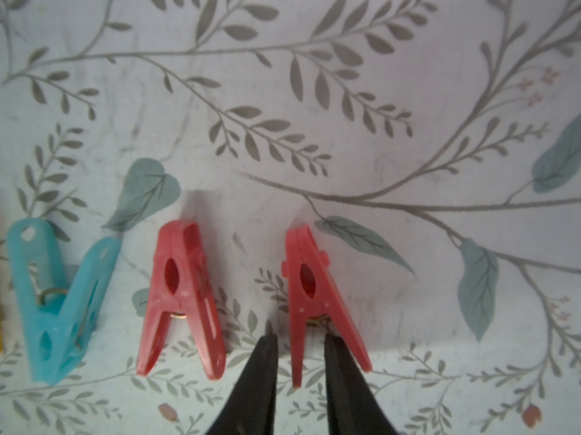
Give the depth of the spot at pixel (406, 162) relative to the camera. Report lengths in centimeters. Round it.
roughly 8 cm
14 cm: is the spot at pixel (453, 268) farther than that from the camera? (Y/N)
N
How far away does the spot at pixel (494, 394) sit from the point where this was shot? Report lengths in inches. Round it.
roughly 4 in
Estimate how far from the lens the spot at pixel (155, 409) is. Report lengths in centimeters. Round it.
roughly 11 cm
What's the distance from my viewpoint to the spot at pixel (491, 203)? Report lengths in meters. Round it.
roughly 0.08 m
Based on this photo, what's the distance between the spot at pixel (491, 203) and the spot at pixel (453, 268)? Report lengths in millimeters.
roughly 25 mm
